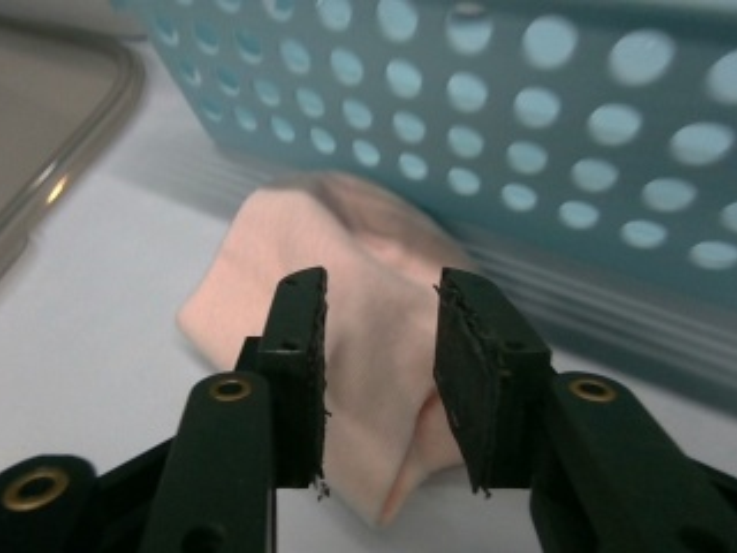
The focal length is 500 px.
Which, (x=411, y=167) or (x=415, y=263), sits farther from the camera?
(x=411, y=167)

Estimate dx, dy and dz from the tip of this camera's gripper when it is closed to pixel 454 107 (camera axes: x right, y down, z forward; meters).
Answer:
(0.017, -0.047, 0.001)

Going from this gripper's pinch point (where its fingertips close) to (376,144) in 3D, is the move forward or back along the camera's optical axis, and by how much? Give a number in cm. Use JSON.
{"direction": "forward", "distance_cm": 2.7}

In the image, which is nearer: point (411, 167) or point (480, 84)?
point (480, 84)

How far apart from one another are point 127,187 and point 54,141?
0.163ft

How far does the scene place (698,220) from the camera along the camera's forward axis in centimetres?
11.0

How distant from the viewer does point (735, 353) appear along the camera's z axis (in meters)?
0.129

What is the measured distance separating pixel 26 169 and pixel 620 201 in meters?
0.214

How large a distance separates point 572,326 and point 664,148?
0.054m

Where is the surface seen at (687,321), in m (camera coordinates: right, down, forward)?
(0.083, 0.012, 0.134)

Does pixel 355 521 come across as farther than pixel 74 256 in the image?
No

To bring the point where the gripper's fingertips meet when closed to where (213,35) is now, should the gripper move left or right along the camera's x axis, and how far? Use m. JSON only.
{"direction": "left", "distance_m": 0.044}

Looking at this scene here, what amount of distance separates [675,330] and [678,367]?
0.033ft

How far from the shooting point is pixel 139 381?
0.472 ft

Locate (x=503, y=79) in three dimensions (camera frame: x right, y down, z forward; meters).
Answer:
(0.027, -0.039, 0.101)

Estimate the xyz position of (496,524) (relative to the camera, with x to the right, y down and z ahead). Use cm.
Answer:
(2.9, 5.7, 11.6)

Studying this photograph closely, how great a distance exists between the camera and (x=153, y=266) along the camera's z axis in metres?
0.164

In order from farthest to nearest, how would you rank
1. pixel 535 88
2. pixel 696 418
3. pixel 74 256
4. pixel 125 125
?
pixel 125 125 > pixel 74 256 > pixel 696 418 > pixel 535 88

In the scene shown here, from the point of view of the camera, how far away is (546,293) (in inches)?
5.62

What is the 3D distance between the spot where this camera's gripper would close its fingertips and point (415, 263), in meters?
0.015

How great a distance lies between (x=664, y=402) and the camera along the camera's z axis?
12.5cm

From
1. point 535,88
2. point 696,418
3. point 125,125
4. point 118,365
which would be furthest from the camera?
point 125,125

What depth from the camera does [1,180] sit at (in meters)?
0.194

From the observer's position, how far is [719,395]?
125 mm

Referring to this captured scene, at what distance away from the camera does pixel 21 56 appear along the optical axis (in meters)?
0.235

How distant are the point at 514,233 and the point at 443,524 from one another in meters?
0.079

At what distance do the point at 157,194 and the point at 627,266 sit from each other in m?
0.155
